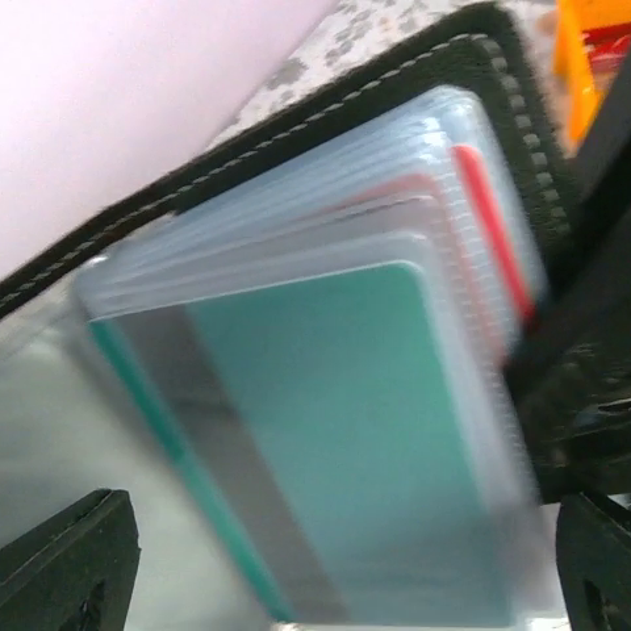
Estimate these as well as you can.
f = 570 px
Measured at the fingertips, my distance to the card holder at pixel (464, 53) is 7 cm.
